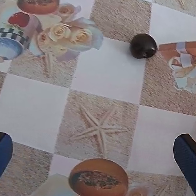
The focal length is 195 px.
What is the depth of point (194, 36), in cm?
20.3
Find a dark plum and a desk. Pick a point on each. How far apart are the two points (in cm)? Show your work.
Dark plum: pixel (142, 45), depth ≈ 17.6 cm
Desk: pixel (31, 94), depth ≈ 17.7 cm
Difference across the image ≈ 11.4 cm
Depth difference = 17.7 - 17.6 = 0.1 cm
Distance = sqrt(difference across the image^2 + depth difference^2) = sqrt(11.4^2 + 0.1^2) = 11.4 cm
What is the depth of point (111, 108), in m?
0.176
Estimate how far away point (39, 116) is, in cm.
17.1
